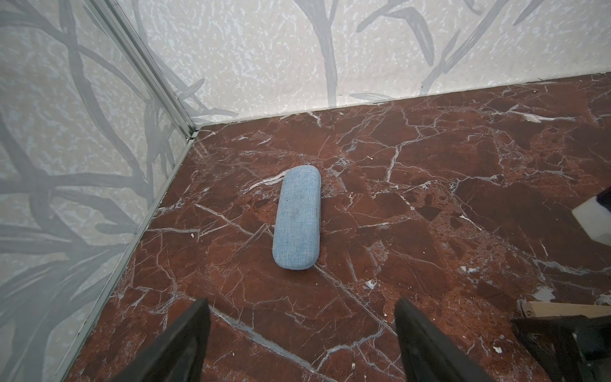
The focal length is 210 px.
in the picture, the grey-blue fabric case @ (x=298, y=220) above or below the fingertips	above
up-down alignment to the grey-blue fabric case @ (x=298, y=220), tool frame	down 7.4 centimeters
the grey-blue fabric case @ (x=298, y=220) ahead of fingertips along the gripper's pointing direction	17.9 centimeters
